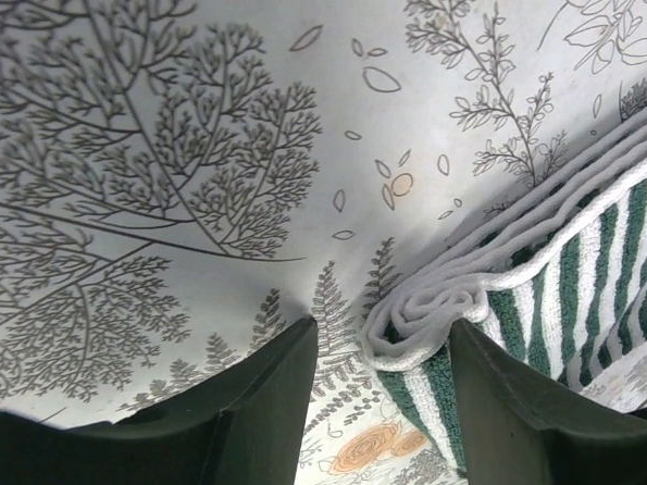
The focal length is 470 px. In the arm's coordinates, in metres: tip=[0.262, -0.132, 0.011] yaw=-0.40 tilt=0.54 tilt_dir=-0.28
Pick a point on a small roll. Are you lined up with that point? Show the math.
Small roll: pixel (428, 310)
Where the gripper would land: (362, 301)
Error right in the picture ≈ 0.017 m
Error up in the picture ≈ 0.001 m
Picture right, in the arm's axes = (cos(yaw), sin(yaw)) = (cos(-0.40), sin(-0.40)) = (0.921, -0.389)
Picture up, in the arm's axes = (-sin(yaw), cos(yaw)) = (0.389, 0.921)
Move = error right · picture right + error up · picture up = 0.017 · (0.921, -0.389) + 0.001 · (0.389, 0.921) = (0.016, -0.006) m
New position = tip + move = (0.262, -0.132) + (0.016, -0.006) = (0.278, -0.138) m
Distance to move = √(0.016² + (-0.006)²) = 0.017 m
Lined up (within 0.02 m)? 0.017 < 0.02, so yes
